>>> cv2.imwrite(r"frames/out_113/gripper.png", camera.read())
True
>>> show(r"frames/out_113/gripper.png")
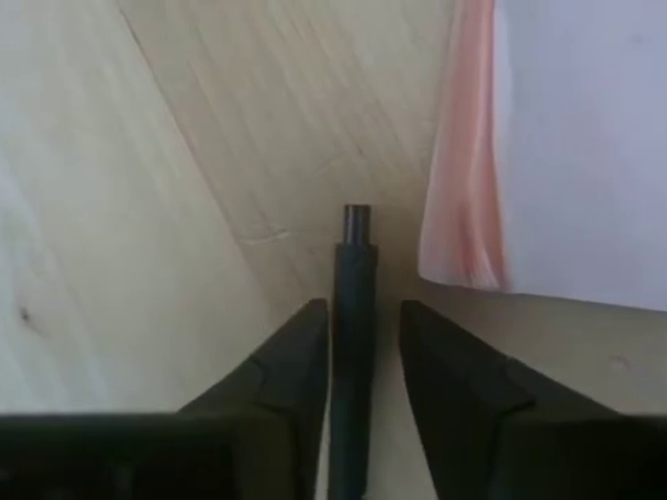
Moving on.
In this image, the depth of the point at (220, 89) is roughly 4 inches.
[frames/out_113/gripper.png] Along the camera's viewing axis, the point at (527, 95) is 4 inches out.
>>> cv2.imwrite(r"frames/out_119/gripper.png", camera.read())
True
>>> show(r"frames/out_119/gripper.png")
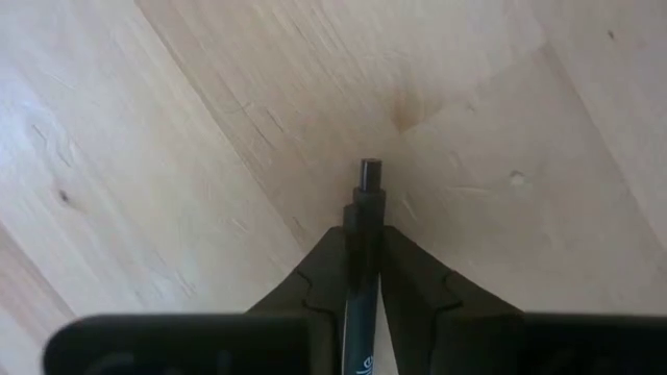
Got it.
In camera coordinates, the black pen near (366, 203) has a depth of 4 inches.
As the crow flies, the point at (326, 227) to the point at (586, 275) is 3 inches.
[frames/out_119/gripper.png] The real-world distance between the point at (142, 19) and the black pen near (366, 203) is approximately 3 inches.
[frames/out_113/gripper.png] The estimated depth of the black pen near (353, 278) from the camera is 4 inches.
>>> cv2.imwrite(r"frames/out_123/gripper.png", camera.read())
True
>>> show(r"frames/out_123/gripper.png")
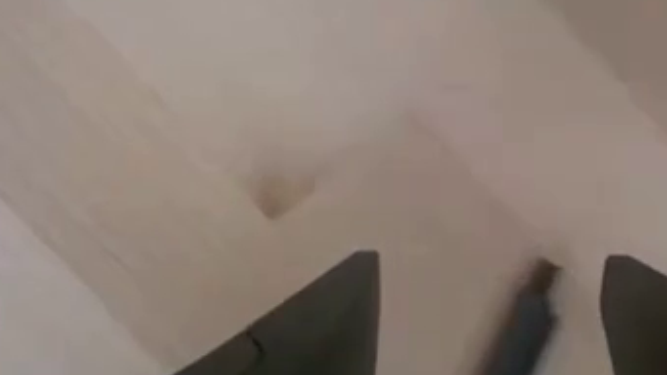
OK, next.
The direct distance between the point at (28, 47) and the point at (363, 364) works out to 6 inches.
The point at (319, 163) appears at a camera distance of 7 inches.
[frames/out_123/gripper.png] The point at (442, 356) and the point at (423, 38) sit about 4 inches from each other.
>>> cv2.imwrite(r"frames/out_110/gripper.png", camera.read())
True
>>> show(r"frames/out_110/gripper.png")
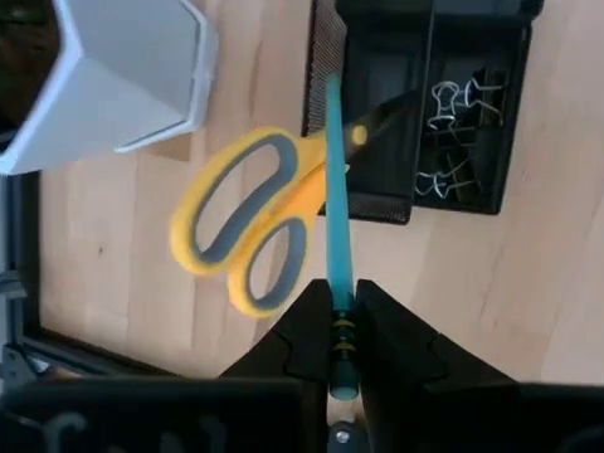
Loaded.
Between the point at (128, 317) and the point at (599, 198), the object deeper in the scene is the point at (128, 317).
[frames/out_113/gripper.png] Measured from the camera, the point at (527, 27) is 4 inches away.
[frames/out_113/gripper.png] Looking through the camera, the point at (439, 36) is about 4 inches away.
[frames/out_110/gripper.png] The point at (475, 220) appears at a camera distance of 10 inches.
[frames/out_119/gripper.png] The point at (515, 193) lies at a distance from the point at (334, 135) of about 2 inches.
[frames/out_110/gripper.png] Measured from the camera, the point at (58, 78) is 7 inches away.
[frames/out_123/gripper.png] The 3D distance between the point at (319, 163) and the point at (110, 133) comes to 2 inches.
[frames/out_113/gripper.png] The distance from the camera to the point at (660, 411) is 4 inches.
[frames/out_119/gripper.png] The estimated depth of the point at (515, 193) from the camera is 4 inches.
